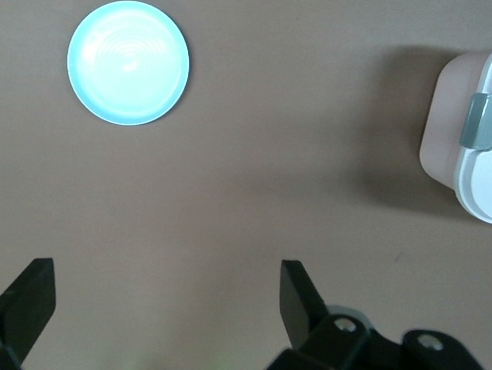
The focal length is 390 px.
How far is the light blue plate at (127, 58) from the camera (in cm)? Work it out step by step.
True size ≈ 18.4 cm
Edge pixels: (128, 1), (128, 124)
Apparent size = 124 − 1 = 123 px
Depth = focal length × true size ÷ apparent size = 390 × 18.4 ÷ 123 = 58.3 cm
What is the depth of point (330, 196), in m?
0.618
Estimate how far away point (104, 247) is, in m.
0.648
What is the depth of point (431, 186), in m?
0.610
